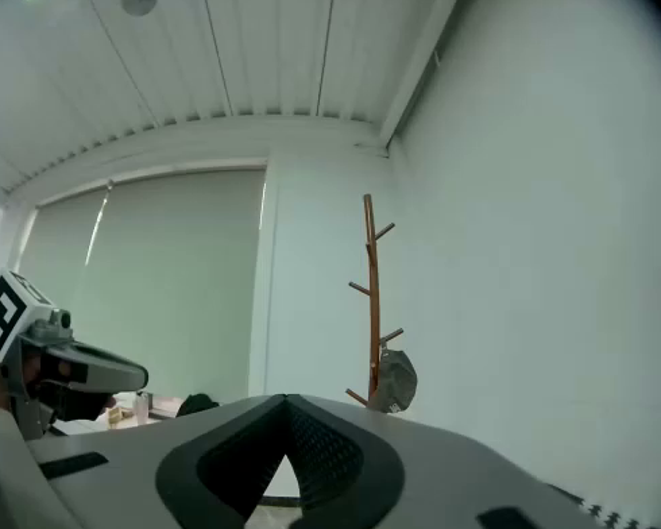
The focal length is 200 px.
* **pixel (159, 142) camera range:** 133.3 centimetres
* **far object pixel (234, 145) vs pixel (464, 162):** Pixel (234, 145)
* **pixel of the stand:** (372, 294)
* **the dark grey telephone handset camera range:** Not in frame
